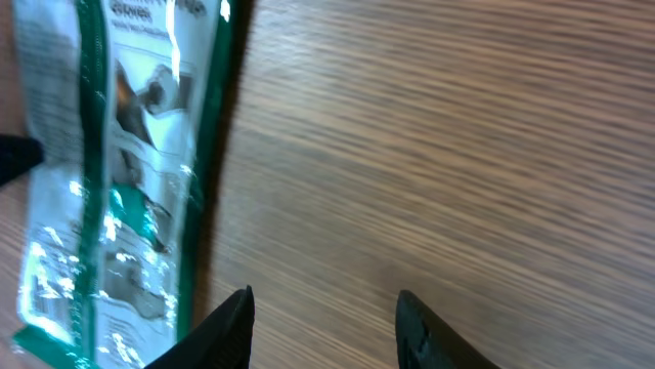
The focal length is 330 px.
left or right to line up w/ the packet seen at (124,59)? left
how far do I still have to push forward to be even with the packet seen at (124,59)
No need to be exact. about 0.09 meters
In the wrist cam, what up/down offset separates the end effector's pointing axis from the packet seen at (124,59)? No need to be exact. 0.06 meters up
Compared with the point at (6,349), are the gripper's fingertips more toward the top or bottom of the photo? top
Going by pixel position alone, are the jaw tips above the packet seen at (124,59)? no
